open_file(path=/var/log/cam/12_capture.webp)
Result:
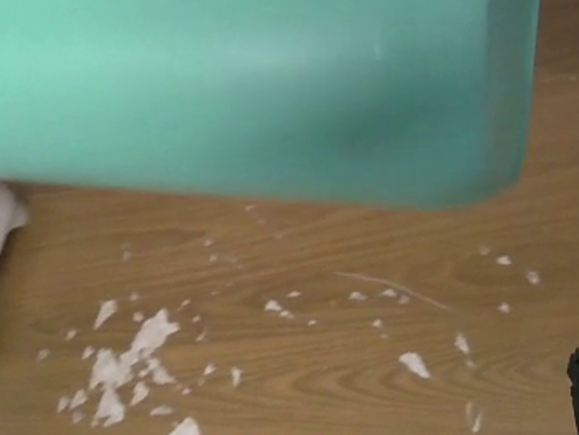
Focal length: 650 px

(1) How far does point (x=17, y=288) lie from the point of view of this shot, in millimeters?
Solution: 621 millimetres.
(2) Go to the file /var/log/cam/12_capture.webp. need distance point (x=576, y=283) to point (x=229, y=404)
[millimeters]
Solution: 256 millimetres.
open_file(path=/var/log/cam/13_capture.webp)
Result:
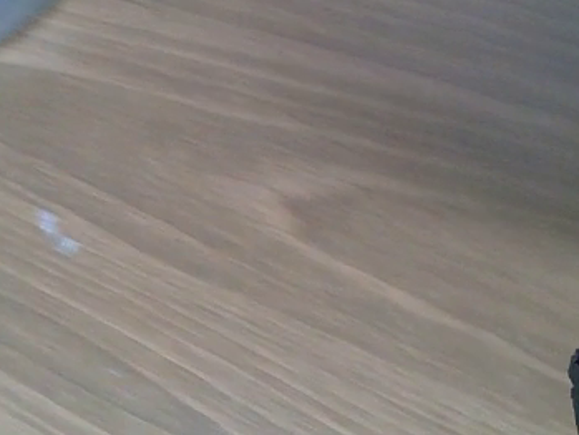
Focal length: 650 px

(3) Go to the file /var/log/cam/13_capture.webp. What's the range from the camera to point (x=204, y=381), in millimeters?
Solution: 191 millimetres.
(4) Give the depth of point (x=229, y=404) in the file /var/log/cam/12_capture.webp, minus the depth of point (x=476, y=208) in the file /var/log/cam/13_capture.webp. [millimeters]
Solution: 315 millimetres.
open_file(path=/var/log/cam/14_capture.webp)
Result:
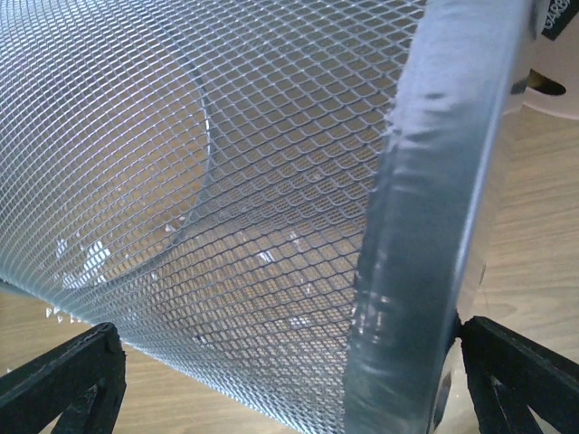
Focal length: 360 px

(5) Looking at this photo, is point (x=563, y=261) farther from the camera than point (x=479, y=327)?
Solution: Yes.
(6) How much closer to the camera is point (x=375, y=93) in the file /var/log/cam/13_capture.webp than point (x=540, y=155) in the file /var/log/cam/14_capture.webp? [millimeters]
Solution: 89 millimetres.
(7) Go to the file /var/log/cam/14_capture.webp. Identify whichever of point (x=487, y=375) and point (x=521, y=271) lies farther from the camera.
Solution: Point (x=521, y=271).
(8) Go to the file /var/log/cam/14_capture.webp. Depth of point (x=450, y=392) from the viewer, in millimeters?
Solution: 294 millimetres.
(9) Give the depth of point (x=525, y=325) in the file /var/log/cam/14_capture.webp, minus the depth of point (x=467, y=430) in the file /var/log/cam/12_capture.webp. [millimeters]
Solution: -143 millimetres.
